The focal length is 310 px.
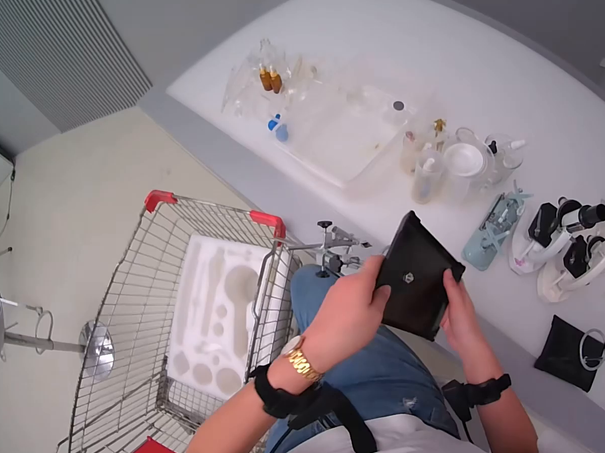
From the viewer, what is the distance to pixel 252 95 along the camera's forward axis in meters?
0.89

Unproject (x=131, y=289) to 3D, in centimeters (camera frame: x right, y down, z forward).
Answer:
(-49.9, 17.3, 78.6)

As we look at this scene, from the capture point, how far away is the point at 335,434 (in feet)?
1.18

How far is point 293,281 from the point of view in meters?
0.80

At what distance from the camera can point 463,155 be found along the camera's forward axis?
56.4 cm

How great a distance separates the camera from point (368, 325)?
0.978 ft

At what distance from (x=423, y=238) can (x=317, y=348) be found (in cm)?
19.7

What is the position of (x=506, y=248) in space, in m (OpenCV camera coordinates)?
(0.470, 0.049, 0.611)

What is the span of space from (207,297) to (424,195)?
63.8 cm

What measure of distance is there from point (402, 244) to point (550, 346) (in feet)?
1.80

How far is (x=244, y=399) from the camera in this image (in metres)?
0.30

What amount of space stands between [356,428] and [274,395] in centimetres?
14.7

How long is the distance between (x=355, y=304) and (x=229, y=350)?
0.61 metres

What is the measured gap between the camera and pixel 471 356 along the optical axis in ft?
1.25

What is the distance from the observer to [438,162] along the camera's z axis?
0.55m

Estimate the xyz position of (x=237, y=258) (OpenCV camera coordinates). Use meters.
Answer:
(-0.184, 0.088, 0.854)

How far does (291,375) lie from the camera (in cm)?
28.6

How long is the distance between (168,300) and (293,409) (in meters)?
0.81
